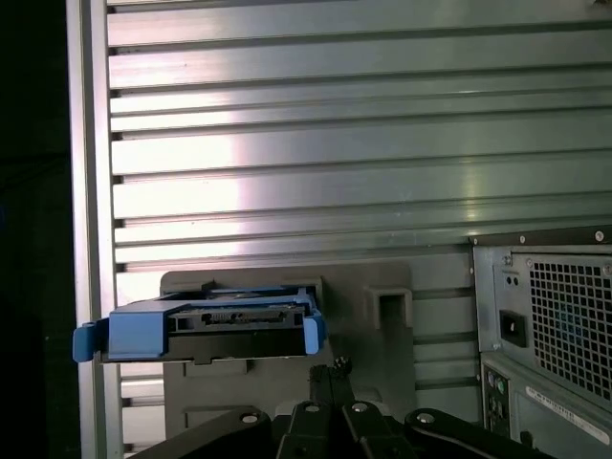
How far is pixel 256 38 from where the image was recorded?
34.4cm

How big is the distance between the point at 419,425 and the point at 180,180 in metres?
0.295

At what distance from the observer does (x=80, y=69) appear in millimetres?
343

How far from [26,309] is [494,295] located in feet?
4.382

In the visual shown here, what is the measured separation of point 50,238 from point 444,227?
1.239 metres

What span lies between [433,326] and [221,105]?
0.275 m

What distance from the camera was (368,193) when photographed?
34.0 centimetres

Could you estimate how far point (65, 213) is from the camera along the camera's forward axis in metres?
1.170

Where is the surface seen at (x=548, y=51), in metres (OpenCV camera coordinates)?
(0.223, -0.168, 0.344)

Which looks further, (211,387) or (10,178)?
(10,178)

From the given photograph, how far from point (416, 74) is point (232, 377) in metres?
0.316

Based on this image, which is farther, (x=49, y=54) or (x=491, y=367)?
(x=49, y=54)

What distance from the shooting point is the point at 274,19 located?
0.344m

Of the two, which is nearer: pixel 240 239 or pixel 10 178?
pixel 240 239

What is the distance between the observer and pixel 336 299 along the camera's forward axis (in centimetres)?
33.1

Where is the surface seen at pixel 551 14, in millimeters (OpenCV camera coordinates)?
(226, -201, 344)

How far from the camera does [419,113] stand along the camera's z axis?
1.123ft

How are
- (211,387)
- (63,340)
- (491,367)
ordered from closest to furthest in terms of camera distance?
1. (491,367)
2. (211,387)
3. (63,340)

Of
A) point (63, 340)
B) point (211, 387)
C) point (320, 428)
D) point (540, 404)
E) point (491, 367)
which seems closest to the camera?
point (320, 428)

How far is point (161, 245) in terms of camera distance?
0.338 metres

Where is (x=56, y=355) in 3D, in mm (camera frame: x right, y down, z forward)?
(-767, 374, 1150)

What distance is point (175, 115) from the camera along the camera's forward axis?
0.342 m

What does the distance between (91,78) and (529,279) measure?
1.337 feet
